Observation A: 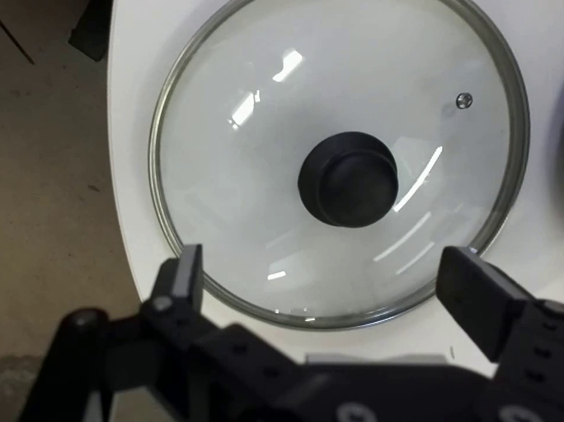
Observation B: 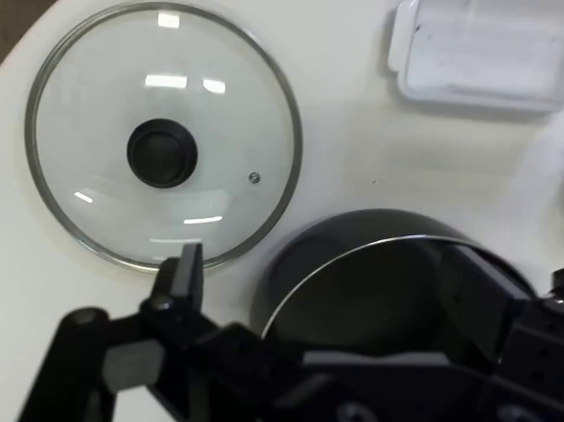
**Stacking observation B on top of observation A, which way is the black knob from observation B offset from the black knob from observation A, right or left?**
left

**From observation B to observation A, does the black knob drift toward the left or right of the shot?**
right

